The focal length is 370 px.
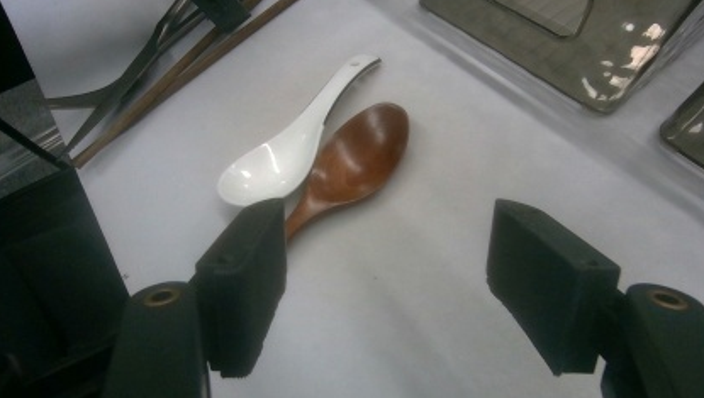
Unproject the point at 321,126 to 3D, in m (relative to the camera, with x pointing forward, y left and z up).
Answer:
(0.204, 0.017, 0.040)

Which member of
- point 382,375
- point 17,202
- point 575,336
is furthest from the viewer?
point 17,202

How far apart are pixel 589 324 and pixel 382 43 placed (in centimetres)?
22.4

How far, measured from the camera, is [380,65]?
0.240 m

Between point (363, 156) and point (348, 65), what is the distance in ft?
0.242

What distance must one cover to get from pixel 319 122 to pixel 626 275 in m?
0.165

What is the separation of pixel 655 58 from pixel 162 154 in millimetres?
267

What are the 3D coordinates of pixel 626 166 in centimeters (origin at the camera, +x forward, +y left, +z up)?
(18.5, -14.0, 1.6)

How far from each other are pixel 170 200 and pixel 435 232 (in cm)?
14.8

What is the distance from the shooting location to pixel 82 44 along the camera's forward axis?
0.947 feet

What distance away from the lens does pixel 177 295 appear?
65 mm

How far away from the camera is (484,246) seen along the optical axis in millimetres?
176

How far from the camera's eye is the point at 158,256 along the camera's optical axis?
195mm

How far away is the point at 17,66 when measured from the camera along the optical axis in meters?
1.092

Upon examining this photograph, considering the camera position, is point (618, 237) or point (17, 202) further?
point (17, 202)

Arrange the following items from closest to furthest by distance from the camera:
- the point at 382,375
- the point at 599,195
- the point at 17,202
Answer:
the point at 382,375, the point at 599,195, the point at 17,202

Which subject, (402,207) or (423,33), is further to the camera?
(423,33)

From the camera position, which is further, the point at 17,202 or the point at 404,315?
the point at 17,202

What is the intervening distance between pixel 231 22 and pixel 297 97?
0.268ft

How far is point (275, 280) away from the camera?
8.9 centimetres

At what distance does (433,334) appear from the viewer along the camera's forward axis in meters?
0.160

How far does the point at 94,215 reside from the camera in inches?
8.76

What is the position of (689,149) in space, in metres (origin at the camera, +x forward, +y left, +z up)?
(0.177, -0.164, 0.024)
